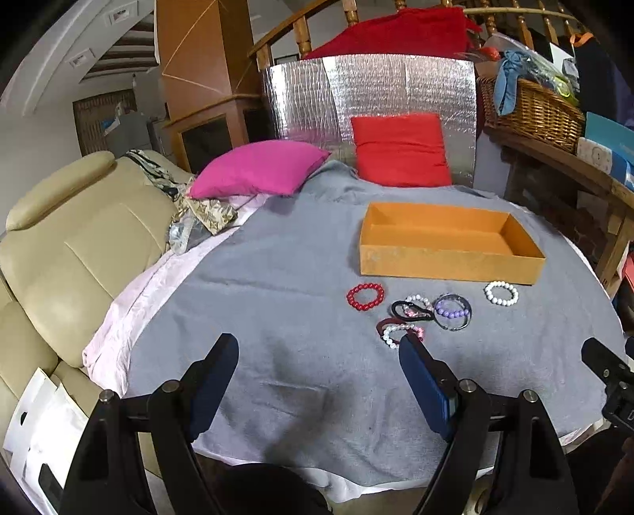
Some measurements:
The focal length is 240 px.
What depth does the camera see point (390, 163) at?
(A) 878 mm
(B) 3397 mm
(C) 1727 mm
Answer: A
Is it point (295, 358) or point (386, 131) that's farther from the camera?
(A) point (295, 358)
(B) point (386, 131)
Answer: B
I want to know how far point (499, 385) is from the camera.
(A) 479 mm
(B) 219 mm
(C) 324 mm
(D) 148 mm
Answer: B
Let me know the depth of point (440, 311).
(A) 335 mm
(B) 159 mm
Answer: A
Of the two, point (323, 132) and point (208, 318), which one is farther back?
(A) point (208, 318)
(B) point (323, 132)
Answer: B
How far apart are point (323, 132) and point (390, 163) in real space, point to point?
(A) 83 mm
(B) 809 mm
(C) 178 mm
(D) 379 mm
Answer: D
